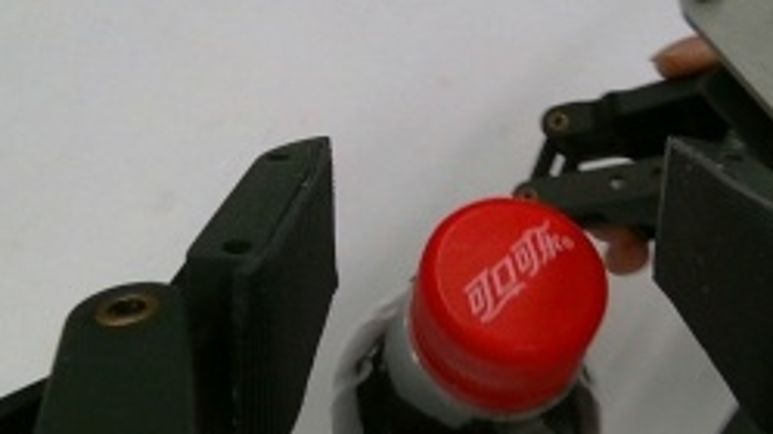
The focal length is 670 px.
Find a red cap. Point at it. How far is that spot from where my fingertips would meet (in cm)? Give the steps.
Where the fingertips would meet: pixel (514, 221), depth: about 11.2 cm
Red cap: pixel (510, 296), depth: about 10.8 cm
Ahead = object depth - fingertip depth = 10.8 - 11.2 = -0.4 cm
Right of the fingertips: about -0.1 cm
Down from the fingertips: about 1.2 cm
Total distance = sqrt(ahead^2 + right^2 + down^2) = sqrt((-0.4)^2 + (-0.1)^2 + 1.2^2) = 1.3 cm
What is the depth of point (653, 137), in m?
0.18
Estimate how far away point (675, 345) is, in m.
0.31
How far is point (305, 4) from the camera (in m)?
0.38
